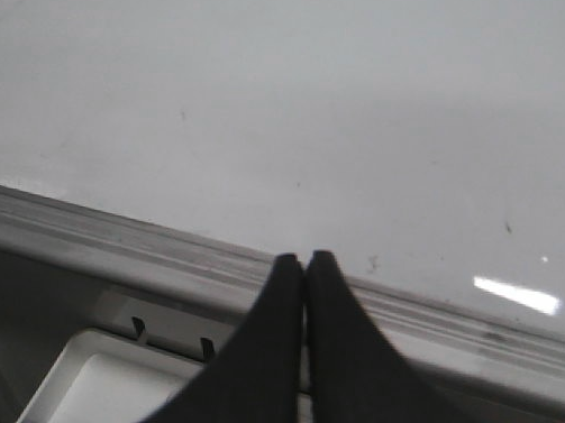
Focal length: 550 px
Query: What planar nudge makes the fingers point straight at the pale slotted ledge near x=110, y=367 (mm)? Roughly is fine. Format: JSON Positive means right and down.
Result: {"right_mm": -104, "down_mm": 149}
Query: Tell me how much farther the gripper must advance to line up with the pale slotted ledge near x=110, y=367. Answer in mm. Roughly is fine. Format: JSON
Result: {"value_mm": 142}
